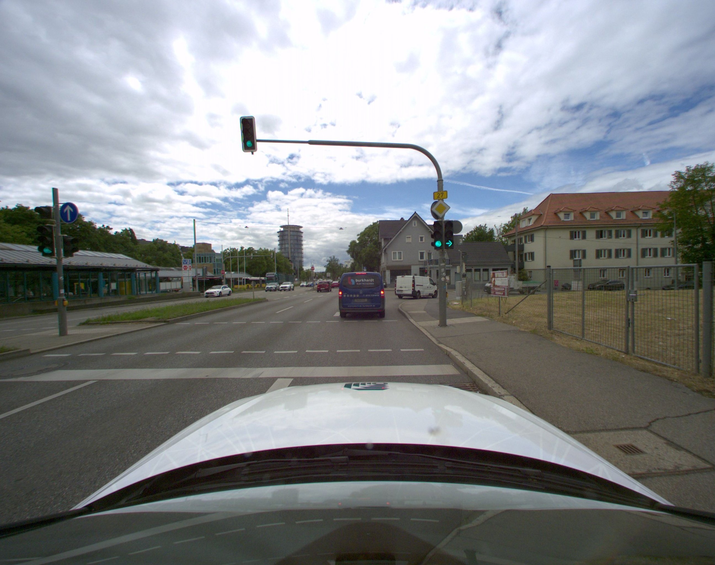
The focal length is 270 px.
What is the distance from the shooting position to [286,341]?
6.89 meters

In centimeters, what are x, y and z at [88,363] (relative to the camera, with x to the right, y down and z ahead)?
(-530, 157, 517)

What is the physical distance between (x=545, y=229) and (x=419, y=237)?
59.6ft

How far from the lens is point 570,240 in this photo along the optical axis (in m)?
39.5

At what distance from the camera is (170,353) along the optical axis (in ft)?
18.9

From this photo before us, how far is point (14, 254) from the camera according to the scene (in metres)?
17.7

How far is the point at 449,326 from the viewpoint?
829 centimetres

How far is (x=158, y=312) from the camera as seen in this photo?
11434 millimetres

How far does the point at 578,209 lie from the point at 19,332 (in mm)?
56804

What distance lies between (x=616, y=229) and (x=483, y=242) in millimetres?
18477

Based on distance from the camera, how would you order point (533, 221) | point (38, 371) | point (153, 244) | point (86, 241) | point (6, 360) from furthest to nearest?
point (153, 244), point (86, 241), point (533, 221), point (6, 360), point (38, 371)

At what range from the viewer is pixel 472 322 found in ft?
27.7

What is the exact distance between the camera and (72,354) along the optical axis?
5.73 metres

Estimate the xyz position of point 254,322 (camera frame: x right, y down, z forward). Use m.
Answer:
(-4.11, 1.55, 10.16)

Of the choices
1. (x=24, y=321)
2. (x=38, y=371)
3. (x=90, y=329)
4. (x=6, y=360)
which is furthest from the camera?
(x=24, y=321)

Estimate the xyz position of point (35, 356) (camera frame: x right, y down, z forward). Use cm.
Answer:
(-699, 160, 572)

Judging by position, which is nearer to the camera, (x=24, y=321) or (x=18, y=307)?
(x=24, y=321)

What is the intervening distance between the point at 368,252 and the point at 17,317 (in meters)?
48.1

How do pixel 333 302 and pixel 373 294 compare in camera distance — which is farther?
pixel 333 302

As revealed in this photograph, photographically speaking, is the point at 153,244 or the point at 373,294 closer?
the point at 373,294

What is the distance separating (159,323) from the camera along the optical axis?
32.2ft

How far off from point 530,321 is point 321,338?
6041 mm

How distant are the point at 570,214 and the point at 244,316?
4784 centimetres
